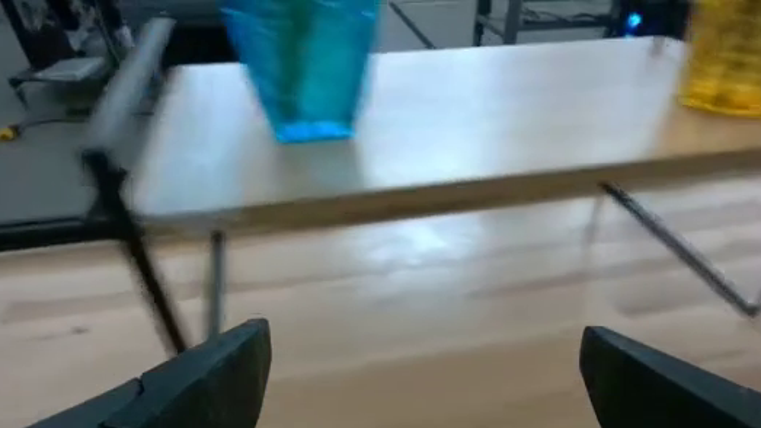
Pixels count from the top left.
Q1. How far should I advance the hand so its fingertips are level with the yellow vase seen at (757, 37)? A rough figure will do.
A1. Approximately 18 cm.

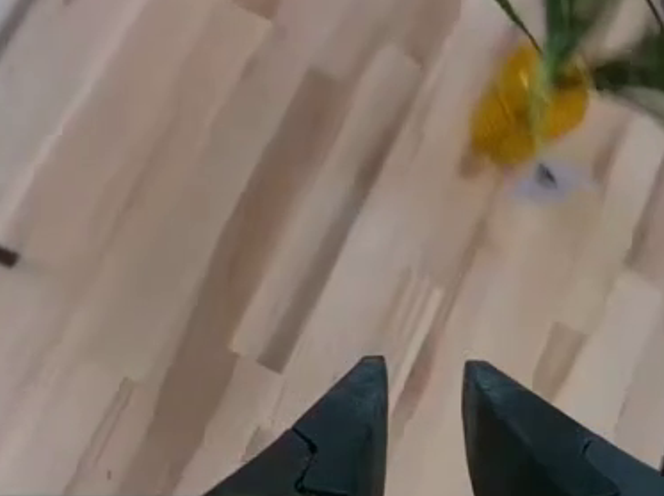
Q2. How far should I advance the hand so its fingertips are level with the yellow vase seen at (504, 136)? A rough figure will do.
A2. Approximately 37 cm.

